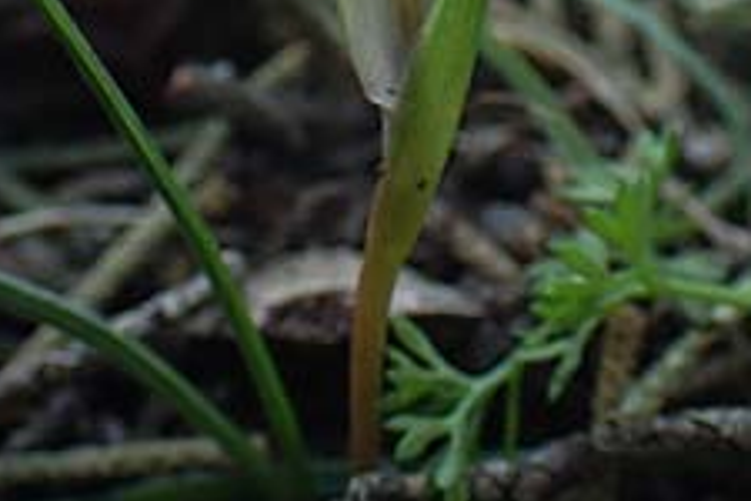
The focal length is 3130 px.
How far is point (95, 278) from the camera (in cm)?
19.7
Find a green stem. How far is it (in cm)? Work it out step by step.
Location: (372, 335)
Edges: (362, 469), (382, 178)
Size in the image = sqrt((382 - 362)^2 + (469 - 178)^2) = 292 px
Actual size: about 1.6 cm
Distance = focal length * actual size / size in the image = 3130 * 1.6 / 292 = 17.2 cm
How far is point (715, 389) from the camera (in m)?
0.187
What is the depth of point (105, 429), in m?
0.189
